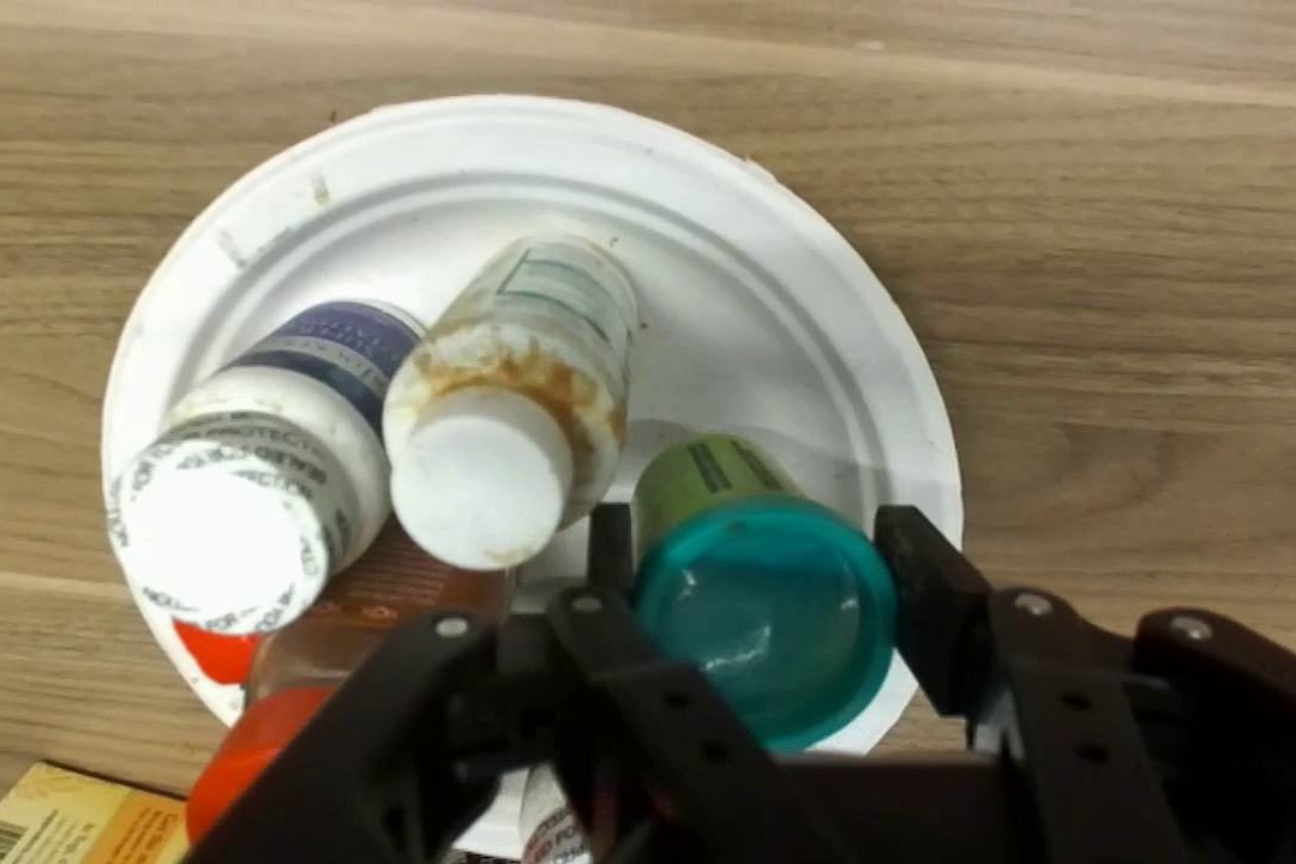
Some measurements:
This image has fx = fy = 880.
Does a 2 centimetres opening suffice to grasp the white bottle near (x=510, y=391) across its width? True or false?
False.
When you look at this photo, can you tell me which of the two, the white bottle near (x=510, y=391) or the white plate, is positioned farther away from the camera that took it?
white plate
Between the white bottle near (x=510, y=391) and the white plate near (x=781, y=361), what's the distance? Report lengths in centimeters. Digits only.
10
